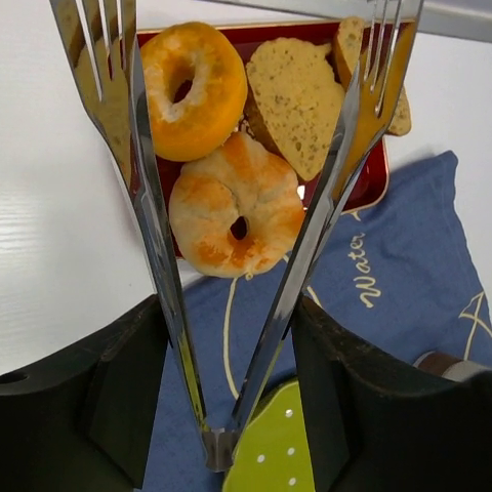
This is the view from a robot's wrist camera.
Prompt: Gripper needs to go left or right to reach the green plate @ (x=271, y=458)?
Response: Right.

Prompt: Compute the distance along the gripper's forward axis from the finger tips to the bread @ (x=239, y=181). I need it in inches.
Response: Approximately 5.3 in.

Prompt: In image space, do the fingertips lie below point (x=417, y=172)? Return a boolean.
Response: True.

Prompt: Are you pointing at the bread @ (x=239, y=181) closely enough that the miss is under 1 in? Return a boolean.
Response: False

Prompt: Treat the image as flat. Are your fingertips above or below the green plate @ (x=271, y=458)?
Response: Above.

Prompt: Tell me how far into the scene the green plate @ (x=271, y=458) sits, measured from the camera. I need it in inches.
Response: Approximately 14.6 in.

